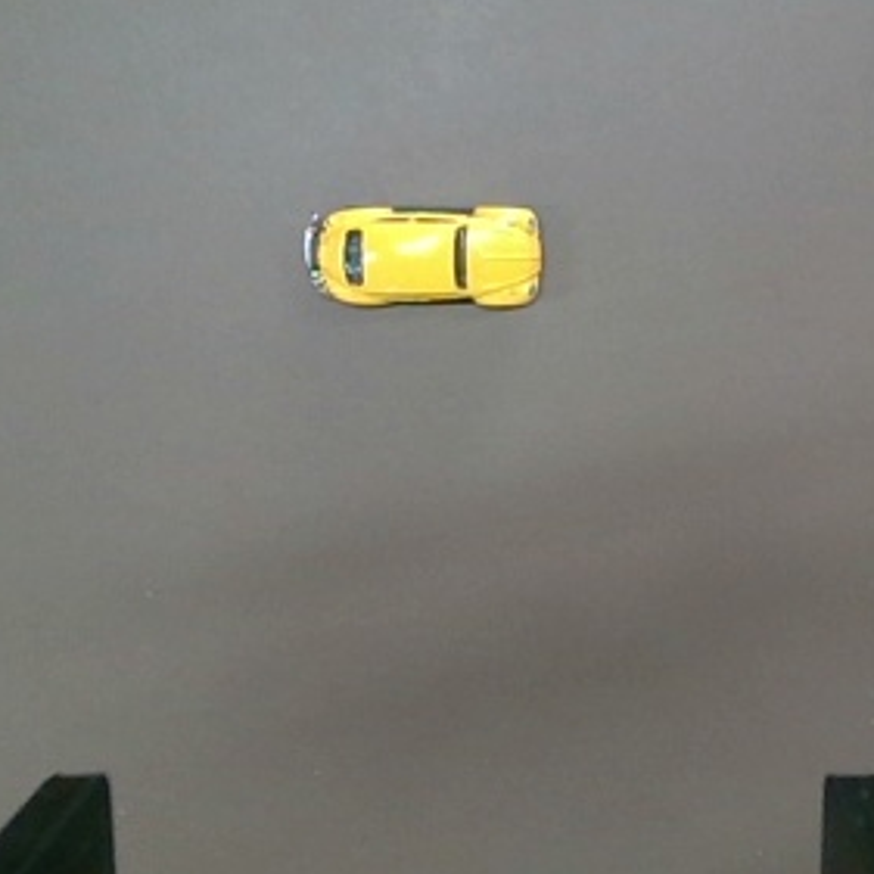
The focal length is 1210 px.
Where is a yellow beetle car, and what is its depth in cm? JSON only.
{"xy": [368, 253], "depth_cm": 56.8}
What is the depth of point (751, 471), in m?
0.608
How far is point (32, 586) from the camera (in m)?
0.601
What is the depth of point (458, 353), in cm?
59.6
